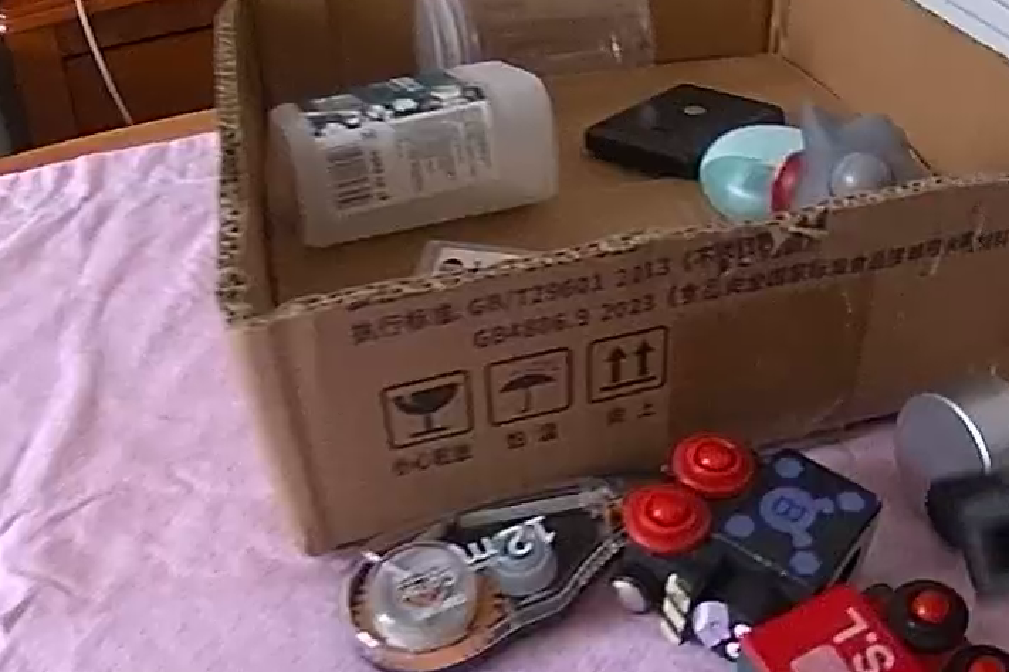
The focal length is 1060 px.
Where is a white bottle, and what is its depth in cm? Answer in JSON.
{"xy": [399, 153], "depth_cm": 30.8}
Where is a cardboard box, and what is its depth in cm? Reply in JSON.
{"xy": [407, 403], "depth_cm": 23.5}
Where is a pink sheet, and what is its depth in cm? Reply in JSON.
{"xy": [21, 536], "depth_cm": 26.7}
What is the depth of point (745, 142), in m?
0.34
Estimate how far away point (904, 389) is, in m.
0.29
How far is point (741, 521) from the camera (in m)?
0.24
